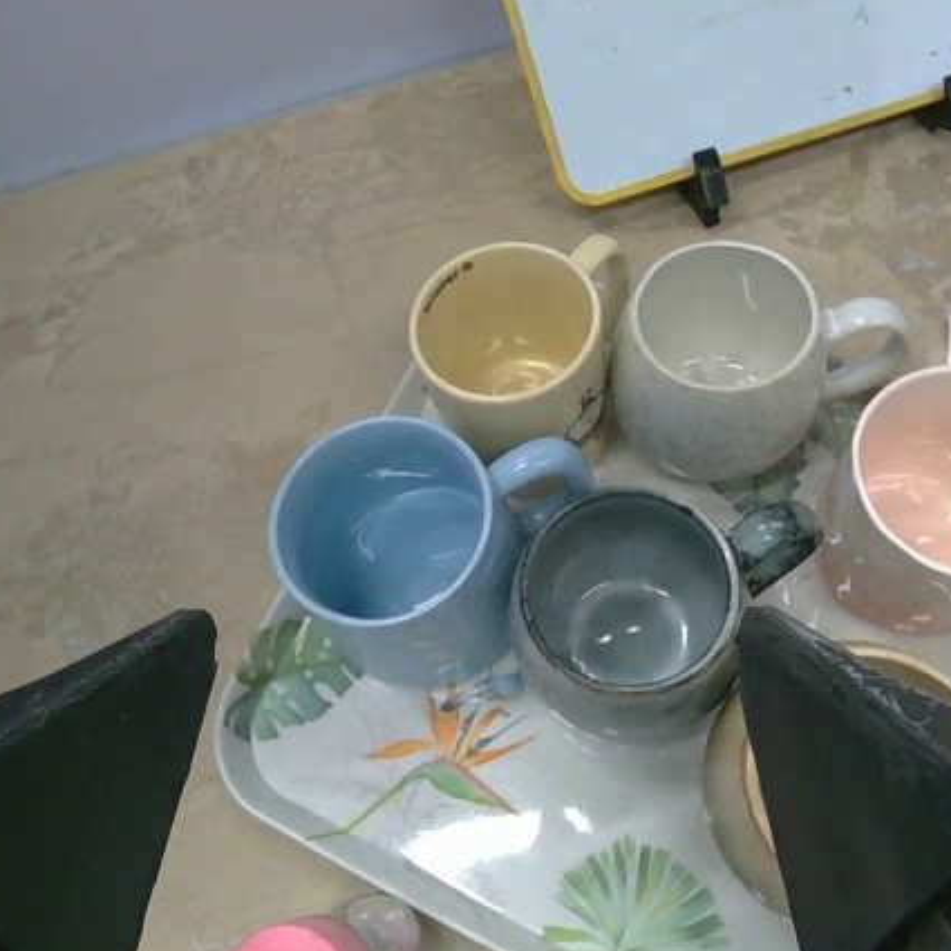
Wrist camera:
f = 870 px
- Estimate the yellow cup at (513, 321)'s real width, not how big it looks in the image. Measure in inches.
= 3.2
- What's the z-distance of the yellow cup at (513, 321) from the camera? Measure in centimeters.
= 40.7
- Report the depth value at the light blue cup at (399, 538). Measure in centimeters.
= 41.6
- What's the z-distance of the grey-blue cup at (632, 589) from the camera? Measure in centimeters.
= 38.8
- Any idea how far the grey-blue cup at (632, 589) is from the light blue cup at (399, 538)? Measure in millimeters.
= 113
